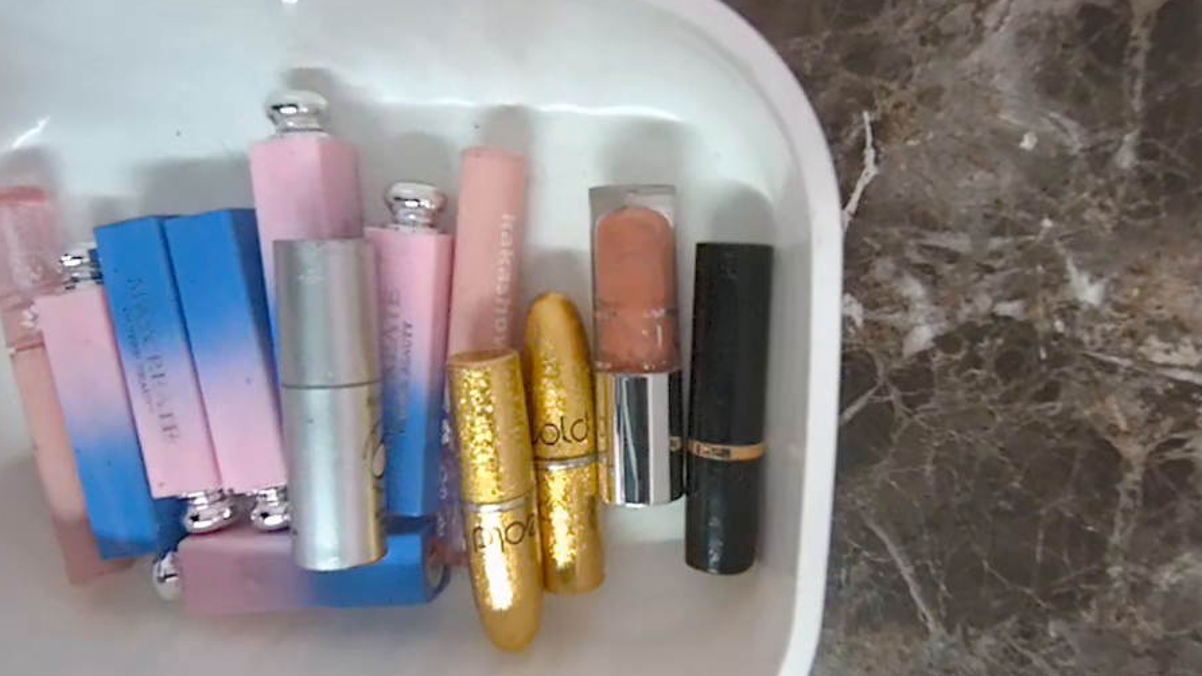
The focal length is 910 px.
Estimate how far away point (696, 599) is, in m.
0.24
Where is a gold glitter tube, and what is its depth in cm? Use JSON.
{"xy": [490, 419], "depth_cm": 22.3}
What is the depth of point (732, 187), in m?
0.23
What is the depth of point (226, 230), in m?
0.23
